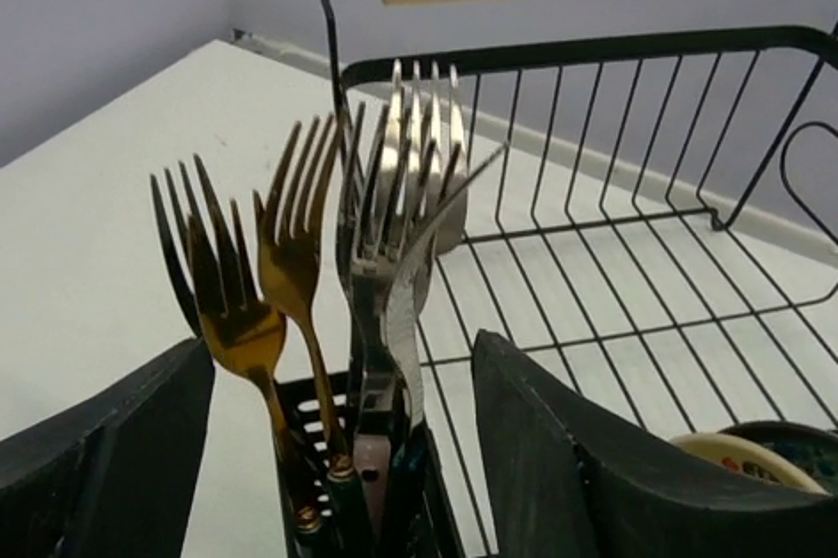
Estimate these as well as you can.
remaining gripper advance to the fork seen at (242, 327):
3.2cm
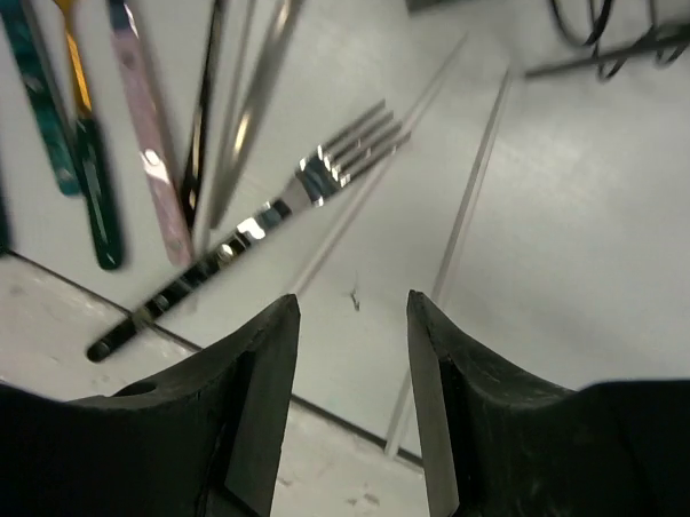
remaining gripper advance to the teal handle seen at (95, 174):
9.5cm
